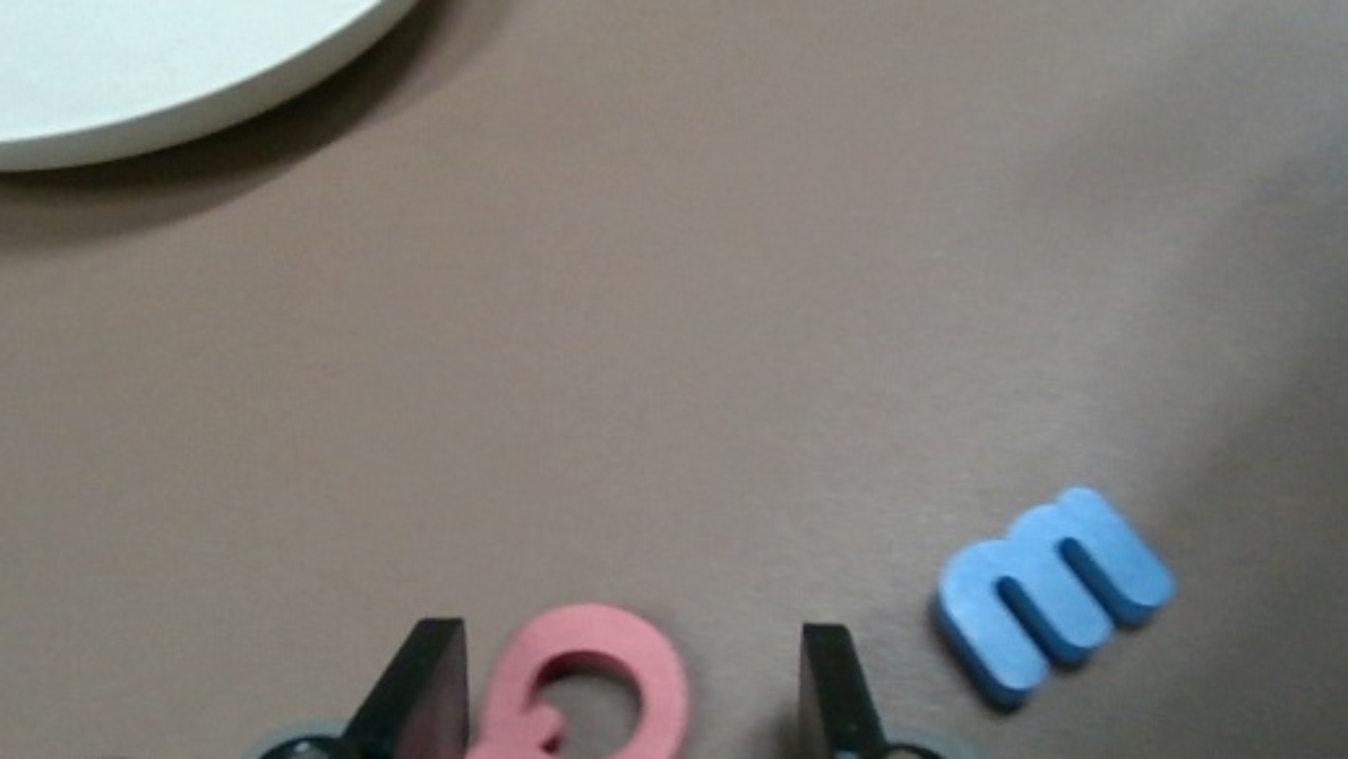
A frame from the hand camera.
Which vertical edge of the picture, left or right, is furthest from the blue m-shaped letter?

Left

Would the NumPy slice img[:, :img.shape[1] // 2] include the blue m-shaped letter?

No

